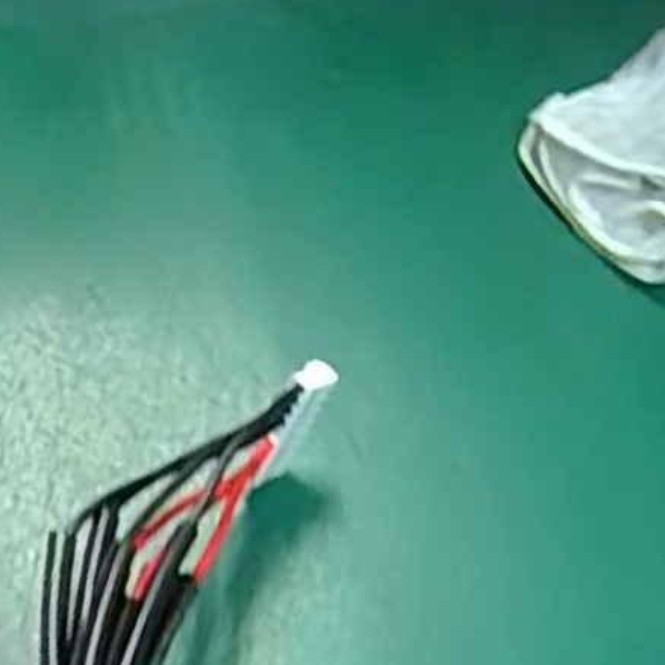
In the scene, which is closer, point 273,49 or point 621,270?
point 621,270

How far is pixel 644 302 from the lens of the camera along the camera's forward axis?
37.9 cm

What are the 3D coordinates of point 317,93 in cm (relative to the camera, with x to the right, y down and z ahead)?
(-0.6, -9.1, 44.3)

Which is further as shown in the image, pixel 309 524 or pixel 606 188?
pixel 606 188

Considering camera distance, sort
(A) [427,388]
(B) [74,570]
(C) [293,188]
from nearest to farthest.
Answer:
(B) [74,570] < (A) [427,388] < (C) [293,188]

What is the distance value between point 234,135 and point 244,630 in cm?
19.6

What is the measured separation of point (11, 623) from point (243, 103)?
21.9cm

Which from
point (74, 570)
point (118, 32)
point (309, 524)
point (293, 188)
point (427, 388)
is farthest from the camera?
point (118, 32)

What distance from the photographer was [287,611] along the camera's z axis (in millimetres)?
306

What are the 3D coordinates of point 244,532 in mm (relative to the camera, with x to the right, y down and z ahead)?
(-24, 55, 327)

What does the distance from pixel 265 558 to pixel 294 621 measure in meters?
0.02

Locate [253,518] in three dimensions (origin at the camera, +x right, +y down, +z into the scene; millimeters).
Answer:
(-22, 51, 327)

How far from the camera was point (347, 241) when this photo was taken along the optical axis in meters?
0.41

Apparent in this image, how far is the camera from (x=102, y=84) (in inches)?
17.41

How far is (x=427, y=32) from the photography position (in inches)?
18.60

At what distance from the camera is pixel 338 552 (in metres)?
0.32

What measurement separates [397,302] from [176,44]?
0.477ft

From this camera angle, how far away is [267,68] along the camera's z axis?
0.45 meters

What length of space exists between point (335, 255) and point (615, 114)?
10.9 centimetres

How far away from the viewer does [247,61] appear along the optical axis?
0.45 meters

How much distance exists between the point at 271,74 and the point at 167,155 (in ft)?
0.18

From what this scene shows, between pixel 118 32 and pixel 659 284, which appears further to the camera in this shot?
pixel 118 32

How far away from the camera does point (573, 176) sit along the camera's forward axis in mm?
388
